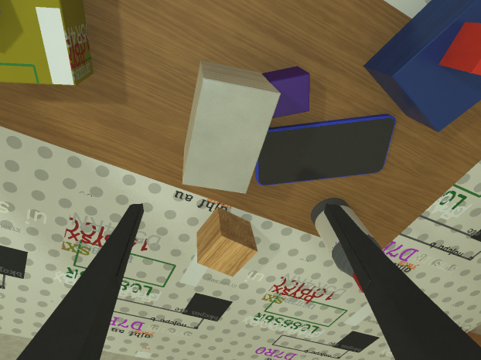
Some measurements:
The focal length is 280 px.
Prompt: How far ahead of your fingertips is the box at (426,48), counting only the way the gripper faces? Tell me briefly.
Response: 12.7 cm or so.

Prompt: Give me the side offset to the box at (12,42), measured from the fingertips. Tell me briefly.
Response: It comes to 15.1 cm left.

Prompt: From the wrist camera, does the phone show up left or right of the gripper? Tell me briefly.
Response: Right.

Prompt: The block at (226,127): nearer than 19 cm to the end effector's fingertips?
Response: yep

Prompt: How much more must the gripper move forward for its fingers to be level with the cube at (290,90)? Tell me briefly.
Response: About 13.3 cm.

